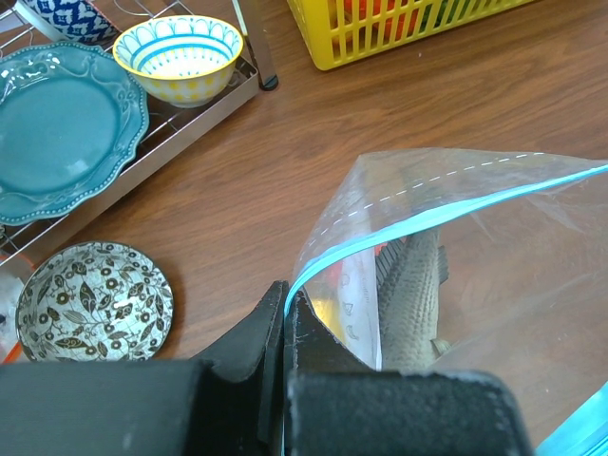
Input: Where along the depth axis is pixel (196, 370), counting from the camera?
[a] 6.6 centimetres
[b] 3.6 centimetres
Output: [b]
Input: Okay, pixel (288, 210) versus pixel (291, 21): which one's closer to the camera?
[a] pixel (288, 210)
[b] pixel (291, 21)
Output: [a]
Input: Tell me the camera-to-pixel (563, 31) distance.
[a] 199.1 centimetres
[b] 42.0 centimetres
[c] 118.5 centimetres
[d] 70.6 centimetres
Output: [b]
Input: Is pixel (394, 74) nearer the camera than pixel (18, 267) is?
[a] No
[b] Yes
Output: [a]
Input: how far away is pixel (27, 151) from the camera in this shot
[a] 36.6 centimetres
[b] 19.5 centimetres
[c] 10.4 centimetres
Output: [a]
